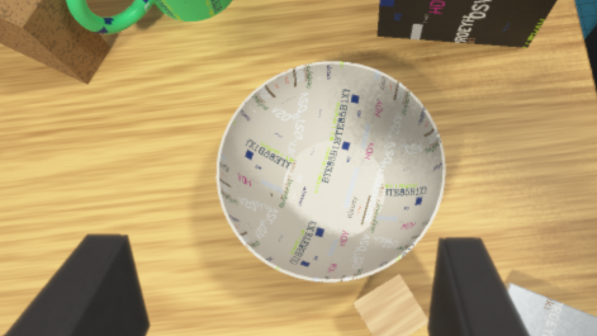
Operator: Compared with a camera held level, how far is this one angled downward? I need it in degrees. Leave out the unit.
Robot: 73
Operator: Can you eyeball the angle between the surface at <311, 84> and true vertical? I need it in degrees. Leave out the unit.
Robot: 20
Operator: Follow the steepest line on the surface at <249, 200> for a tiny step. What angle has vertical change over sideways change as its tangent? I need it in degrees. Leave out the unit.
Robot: 59
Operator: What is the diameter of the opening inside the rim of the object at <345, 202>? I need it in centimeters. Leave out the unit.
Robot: 11.8
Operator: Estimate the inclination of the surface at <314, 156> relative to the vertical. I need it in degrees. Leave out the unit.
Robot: 90
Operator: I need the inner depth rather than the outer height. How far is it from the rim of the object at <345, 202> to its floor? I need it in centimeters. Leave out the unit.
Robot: 5.1
